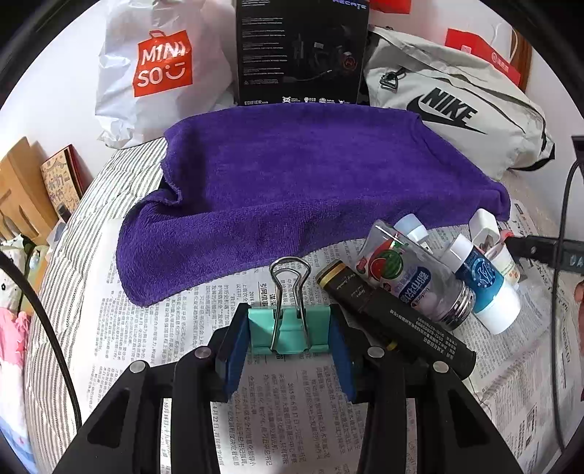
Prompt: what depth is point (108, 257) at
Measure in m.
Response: approx. 0.15 m

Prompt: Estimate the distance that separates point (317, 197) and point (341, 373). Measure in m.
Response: approx. 0.14 m

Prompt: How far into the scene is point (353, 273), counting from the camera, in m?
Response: approx. 0.13 m

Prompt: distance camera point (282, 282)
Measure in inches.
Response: approx. 5 in

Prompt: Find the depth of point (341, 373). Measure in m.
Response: approx. 0.08 m

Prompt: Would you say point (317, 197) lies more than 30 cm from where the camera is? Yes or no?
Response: no

